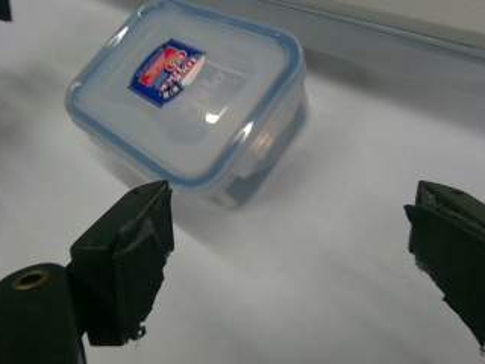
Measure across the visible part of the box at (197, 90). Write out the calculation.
Physical size ≈ 12.3 cm
Opposite edges: (114, 34), (283, 149)
Size in the image = √((283 - 114)² + (149 - 34)²) = 204 px
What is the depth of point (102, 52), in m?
0.196
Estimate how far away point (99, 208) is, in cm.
21.4
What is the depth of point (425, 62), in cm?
18.7
